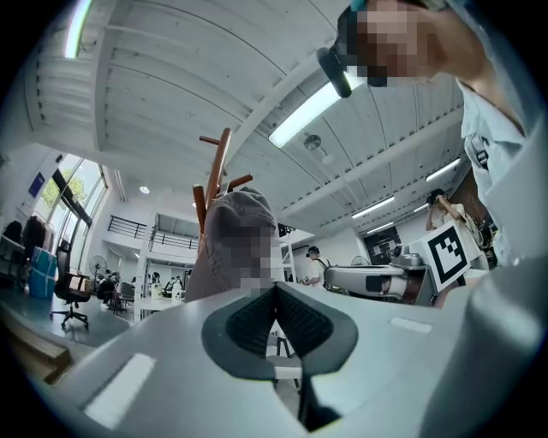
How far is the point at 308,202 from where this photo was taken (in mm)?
2827

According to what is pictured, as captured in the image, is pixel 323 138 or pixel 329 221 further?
pixel 329 221

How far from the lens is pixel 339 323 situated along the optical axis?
0.047 metres

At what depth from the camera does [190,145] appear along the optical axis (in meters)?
1.480

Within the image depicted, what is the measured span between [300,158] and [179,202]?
263.1 cm

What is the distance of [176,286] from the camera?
914 millimetres

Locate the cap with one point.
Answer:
(236, 243)

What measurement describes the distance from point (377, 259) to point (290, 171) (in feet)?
18.746

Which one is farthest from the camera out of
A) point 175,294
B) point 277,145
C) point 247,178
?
point 277,145

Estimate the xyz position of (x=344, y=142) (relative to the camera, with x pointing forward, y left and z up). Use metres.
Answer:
(1.680, -1.084, 1.174)

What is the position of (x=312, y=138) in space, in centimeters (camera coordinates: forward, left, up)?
(124.7, -42.3, 87.8)

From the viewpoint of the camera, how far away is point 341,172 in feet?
7.437

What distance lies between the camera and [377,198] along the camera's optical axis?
10.311 ft

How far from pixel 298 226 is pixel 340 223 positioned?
157.7 centimetres

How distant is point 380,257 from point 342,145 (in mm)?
5532

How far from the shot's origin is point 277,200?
2927 millimetres

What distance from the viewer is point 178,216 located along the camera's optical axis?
3.852 feet

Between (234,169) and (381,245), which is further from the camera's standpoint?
(381,245)
